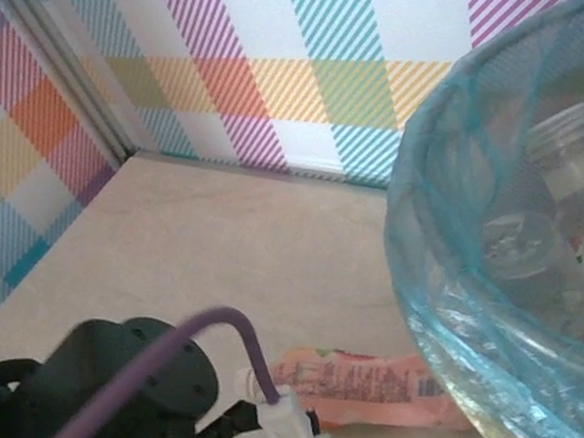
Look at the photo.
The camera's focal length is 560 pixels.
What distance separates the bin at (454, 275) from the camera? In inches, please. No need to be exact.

9

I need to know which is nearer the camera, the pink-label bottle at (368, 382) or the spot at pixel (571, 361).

spot at pixel (571, 361)

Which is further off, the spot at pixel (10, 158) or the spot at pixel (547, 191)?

spot at pixel (10, 158)

